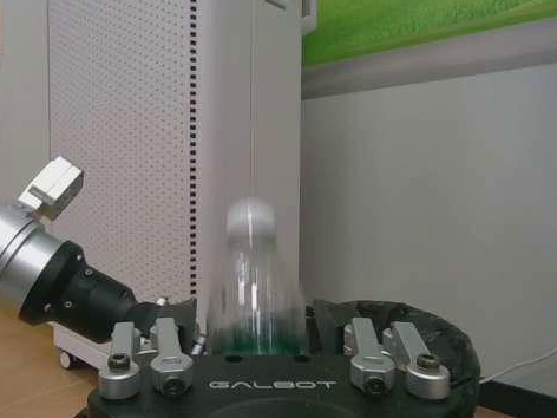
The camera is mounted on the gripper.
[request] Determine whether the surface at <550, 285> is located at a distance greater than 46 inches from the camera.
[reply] No
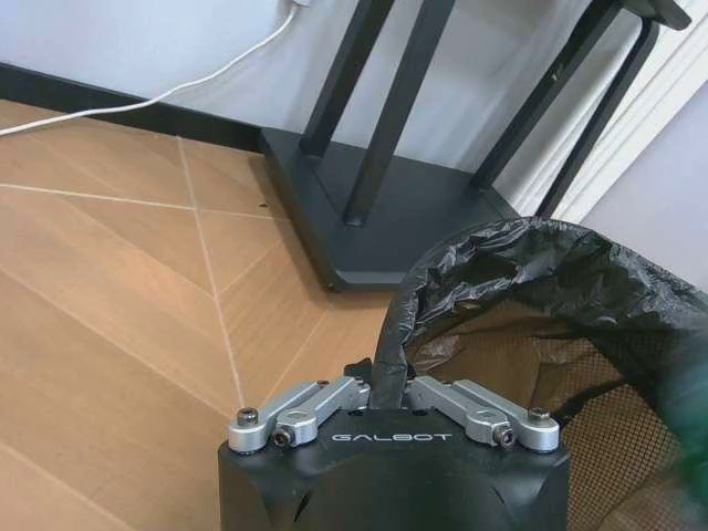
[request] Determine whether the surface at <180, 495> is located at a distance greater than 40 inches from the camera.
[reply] No
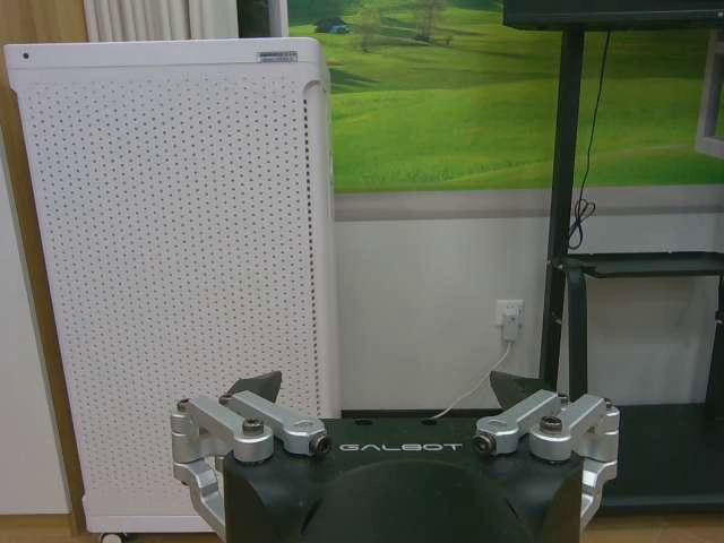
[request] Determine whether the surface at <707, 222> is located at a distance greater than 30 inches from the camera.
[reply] Yes
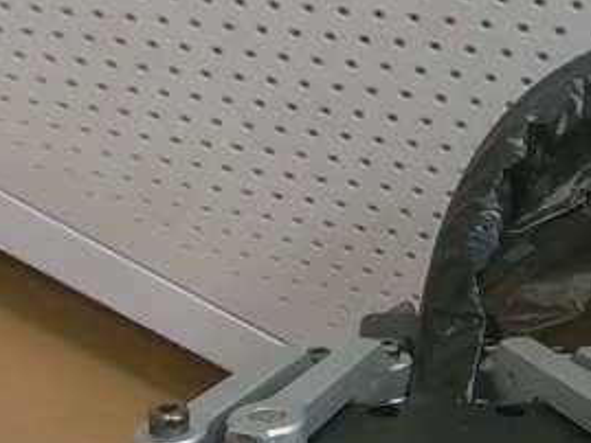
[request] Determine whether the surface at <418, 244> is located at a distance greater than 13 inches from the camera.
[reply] Yes
